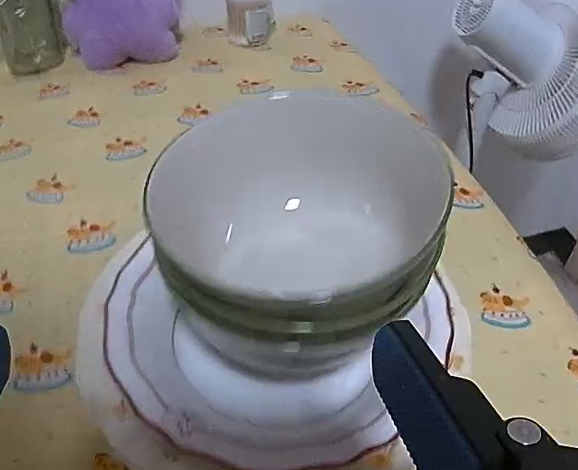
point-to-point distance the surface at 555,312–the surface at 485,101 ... 0.464 meters.
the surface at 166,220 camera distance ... 0.196 meters.
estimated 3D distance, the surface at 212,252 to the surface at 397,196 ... 0.087 meters.
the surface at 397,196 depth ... 0.225 meters.
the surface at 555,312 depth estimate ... 0.314 meters.
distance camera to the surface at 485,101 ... 0.693 meters.
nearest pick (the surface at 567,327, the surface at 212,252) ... The surface at 212,252.
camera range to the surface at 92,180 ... 0.395 meters.
